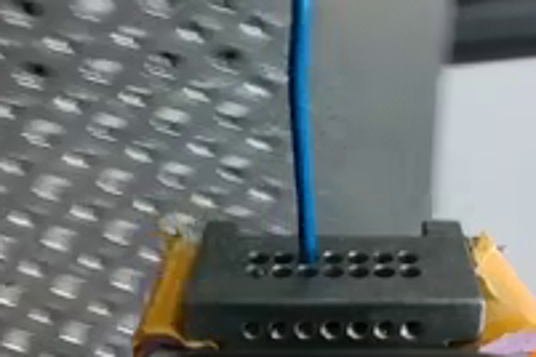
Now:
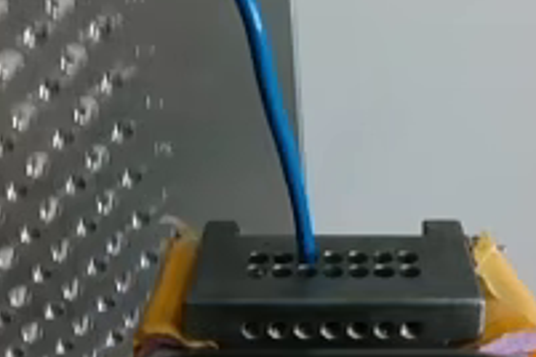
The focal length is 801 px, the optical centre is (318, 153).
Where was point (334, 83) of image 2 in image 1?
hidden
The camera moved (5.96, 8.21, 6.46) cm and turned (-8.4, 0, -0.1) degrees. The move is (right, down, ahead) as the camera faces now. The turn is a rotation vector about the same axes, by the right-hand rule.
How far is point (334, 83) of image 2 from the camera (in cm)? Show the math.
Same point in image 1: hidden, so can't triangulate
Estimated depth ≈ 95.9 cm
